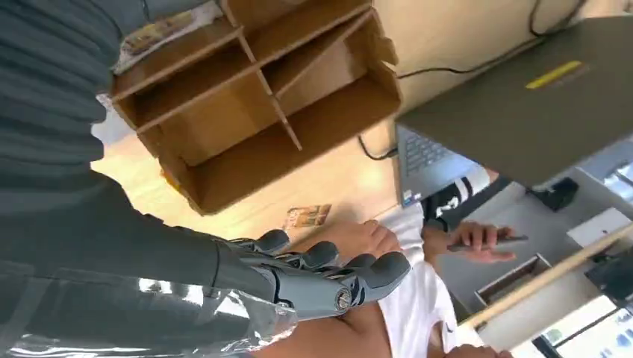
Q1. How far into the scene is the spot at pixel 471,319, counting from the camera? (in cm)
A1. 231.0 centimetres

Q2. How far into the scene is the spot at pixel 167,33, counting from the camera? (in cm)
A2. 24.0 centimetres

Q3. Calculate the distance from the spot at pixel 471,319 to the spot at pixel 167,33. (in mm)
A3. 2649 millimetres

